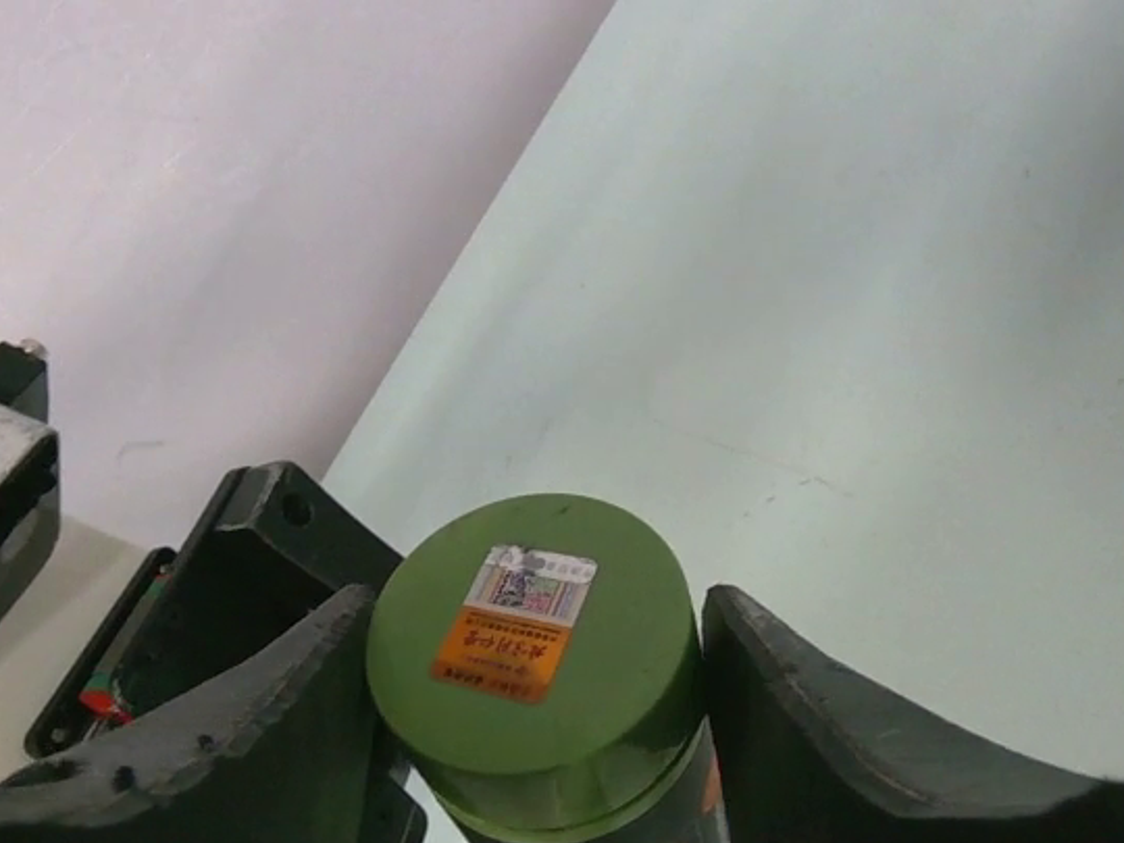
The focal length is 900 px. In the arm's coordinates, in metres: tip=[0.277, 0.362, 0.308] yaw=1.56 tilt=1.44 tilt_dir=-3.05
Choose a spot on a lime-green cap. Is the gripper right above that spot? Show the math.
Lime-green cap: at (542, 754)
Where the gripper would land: (992, 836)
Offset right in the image ≈ 0.014 m (as if seen from straight overhead; perspective puts the point's pixel left of the landing spot)
Offset up in the image ≈ -0.030 m (as if seen from straight overhead; perspective puts the point's pixel above the landing spot)
Image right, in the arm's axes = (cos(yaw), sin(yaw)) = (cos(1.56), sin(1.56)) = (0.011, 1.000)
Image up, in the arm's axes = (-sin(yaw), cos(yaw)) = (-1.000, 0.011)
Move = offset right × image right + offset up × image up = 0.014 × (0.011, 1.000) + (-0.030) × (-1.000, 0.011) = (0.030, 0.014) m
New position = tip + move = (0.277, 0.362) + (0.030, 0.014) = (0.307, 0.376) m
Distance to move = √(0.030² + 0.014²) = 0.033 m
Lined up (within 0.02 m)? 0.033 ≥ 0.02, so no
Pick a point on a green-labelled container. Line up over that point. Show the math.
Green-labelled container: at (535, 667)
Where the gripper would land: (992, 836)
Offset right in the image ≈ 0.011 m (as if seen from straight overhead; perspective puts the point's pixel left of the landing spot)
Offset up in the image ≈ -0.017 m (as if seen from straight overhead; perspective puts the point's pixel above the landing spot)
Image right, in the arm's axes = (cos(yaw), sin(yaw)) = (cos(1.56), sin(1.56)) = (0.011, 1.000)
Image up, in the arm's axes = (-sin(yaw), cos(yaw)) = (-1.000, 0.011)
Move = offset right × image right + offset up × image up = 0.011 × (0.011, 1.000) + (-0.017) × (-1.000, 0.011) = (0.017, 0.011) m
New position = tip + move = (0.277, 0.362) + (0.017, 0.011) = (0.294, 0.373) m
Distance to move = √(0.017² + 0.011²) = 0.02025 m
Already lined up (within 0.02 m)? 0.02025 ≥ 0.02, so no
